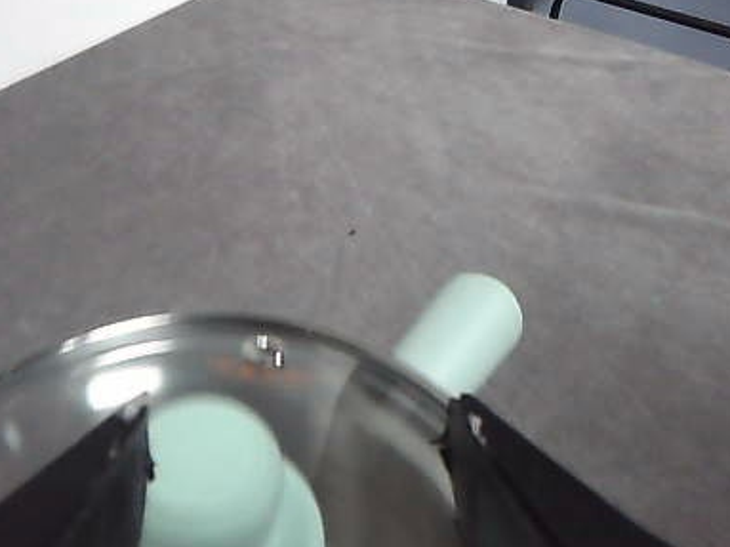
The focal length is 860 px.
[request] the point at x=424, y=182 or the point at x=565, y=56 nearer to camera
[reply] point at x=424, y=182
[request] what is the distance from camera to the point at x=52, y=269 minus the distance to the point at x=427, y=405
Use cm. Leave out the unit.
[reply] 22
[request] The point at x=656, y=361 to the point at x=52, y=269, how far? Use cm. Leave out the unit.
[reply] 32
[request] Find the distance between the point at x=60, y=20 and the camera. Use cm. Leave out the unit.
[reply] 62
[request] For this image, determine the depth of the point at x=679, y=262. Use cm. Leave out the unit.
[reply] 53
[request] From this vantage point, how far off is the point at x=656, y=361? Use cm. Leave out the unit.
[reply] 46
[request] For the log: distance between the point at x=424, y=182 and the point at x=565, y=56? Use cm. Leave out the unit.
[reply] 23
